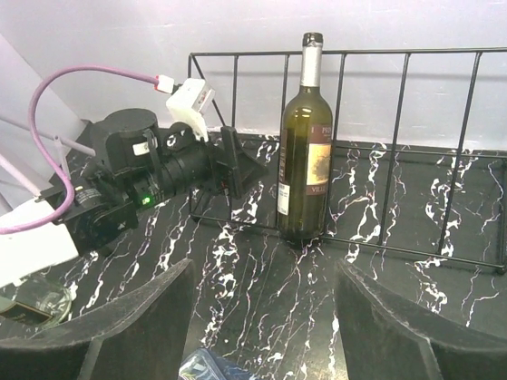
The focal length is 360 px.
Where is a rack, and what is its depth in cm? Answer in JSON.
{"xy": [505, 248], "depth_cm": 51.0}
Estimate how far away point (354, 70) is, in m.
0.566
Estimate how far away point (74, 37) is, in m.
0.690
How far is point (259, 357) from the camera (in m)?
0.514
